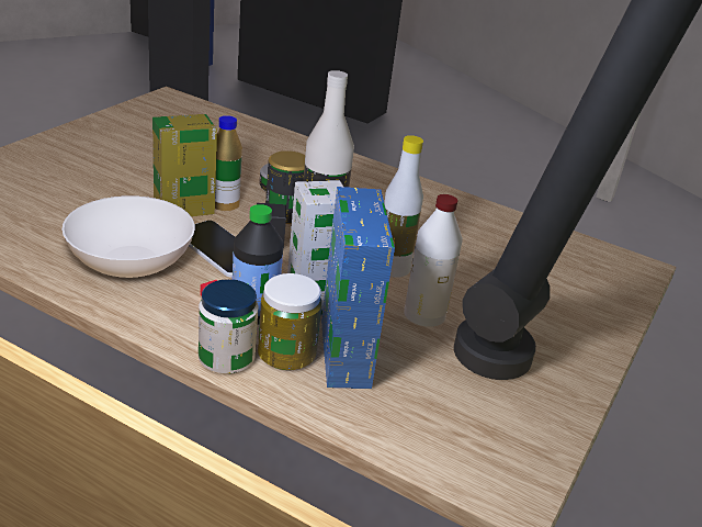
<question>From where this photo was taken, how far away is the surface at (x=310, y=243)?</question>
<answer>1.16 m</answer>
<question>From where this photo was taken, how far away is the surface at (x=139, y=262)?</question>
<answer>1.20 m</answer>
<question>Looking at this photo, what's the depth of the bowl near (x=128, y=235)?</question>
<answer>1.35 m</answer>
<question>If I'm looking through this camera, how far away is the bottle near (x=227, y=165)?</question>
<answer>1.43 m</answer>
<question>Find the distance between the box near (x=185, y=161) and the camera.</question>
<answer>1.38 m</answer>
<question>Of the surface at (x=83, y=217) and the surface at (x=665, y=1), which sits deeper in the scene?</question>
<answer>the surface at (x=83, y=217)</answer>
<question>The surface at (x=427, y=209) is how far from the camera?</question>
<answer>1.57 m</answer>
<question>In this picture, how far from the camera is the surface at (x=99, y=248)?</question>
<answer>1.31 m</answer>
